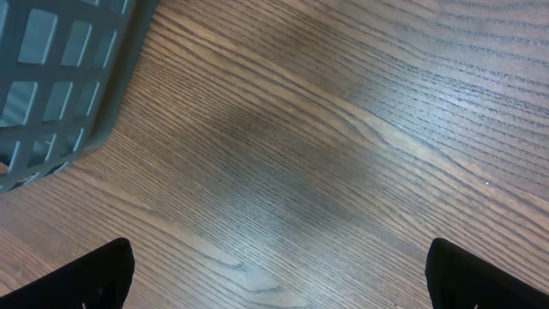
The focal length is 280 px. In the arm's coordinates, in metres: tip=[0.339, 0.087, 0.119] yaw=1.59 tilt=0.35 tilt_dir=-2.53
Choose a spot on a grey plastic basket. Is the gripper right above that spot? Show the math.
Grey plastic basket: at (48, 84)
Spot straight below the gripper: (307, 171)
Error right in the image: about -0.136 m
Error up in the image: about 0.062 m
Image right, in the arm's axes = (cos(yaw), sin(yaw)) = (cos(1.59), sin(1.59)) = (-0.019, 1.000)
Image up, in the arm's axes = (-sin(yaw), cos(yaw)) = (-1.000, -0.019)
Move = error right * image right + error up * image up = -0.136 * (-0.019, 1.000) + 0.062 * (-1.000, -0.019) = (-0.059, -0.137) m
New position = tip + move = (0.339, 0.087) + (-0.059, -0.137) = (0.280, -0.050) m
Distance to move = sqrt((-0.059)^2 + (-0.137)^2) = 0.149 m
Lined up (within 0.02 m)? 0.149 >= 0.02, so no
